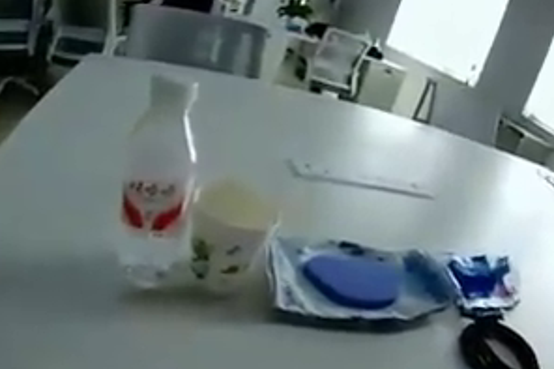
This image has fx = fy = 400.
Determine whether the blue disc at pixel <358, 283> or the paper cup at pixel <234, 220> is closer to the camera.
the paper cup
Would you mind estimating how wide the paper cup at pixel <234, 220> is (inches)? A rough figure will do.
2 in
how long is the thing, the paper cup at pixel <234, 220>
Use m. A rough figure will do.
0.09 m
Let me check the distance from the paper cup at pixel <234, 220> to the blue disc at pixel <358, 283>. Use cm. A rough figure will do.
15 cm
